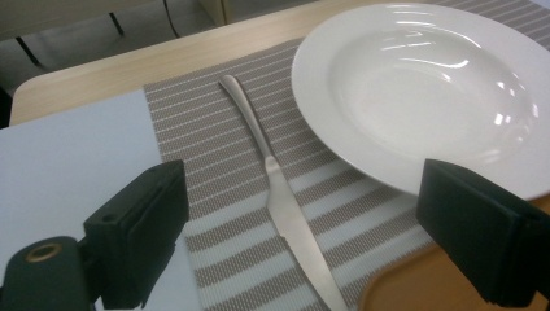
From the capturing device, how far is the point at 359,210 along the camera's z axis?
19.3cm

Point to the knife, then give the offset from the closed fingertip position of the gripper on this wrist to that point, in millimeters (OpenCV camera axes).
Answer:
[279, 195], offset (-7, 20, 87)

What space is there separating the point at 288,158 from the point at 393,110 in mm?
99

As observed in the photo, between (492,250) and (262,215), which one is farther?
(262,215)

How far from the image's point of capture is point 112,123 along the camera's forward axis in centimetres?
24.2

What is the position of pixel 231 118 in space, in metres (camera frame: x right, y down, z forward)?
(-0.037, -0.032, 0.242)

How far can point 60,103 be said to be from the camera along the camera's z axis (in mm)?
286

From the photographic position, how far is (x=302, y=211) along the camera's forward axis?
7.62 inches

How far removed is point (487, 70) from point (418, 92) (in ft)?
0.195

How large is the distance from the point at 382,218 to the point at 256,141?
109mm

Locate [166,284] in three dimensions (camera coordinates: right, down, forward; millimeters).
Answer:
(-65, 78, 168)

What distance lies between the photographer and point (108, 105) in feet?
0.831

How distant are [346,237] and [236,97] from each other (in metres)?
0.147

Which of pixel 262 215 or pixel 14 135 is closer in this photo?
pixel 262 215

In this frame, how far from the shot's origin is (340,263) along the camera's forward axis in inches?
6.85

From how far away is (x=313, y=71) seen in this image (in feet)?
0.744

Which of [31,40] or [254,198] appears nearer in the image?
[254,198]

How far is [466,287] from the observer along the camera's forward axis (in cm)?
16.2

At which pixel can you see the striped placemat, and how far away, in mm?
(214, 156), 221 mm

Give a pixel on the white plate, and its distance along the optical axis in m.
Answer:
(415,91), 0.245 m
